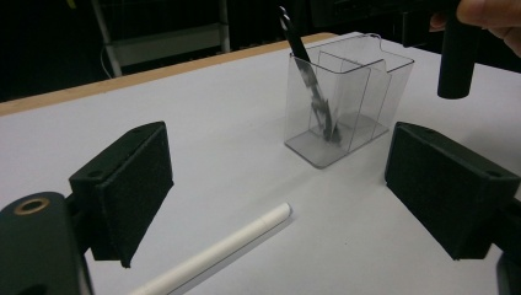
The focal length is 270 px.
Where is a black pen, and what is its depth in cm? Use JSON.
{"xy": [306, 68], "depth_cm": 22.9}
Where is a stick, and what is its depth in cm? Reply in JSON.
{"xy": [226, 250], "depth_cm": 19.0}
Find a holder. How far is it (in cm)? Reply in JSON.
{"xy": [347, 103], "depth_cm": 23.1}
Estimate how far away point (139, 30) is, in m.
1.63
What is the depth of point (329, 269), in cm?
18.5
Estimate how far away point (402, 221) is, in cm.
21.8
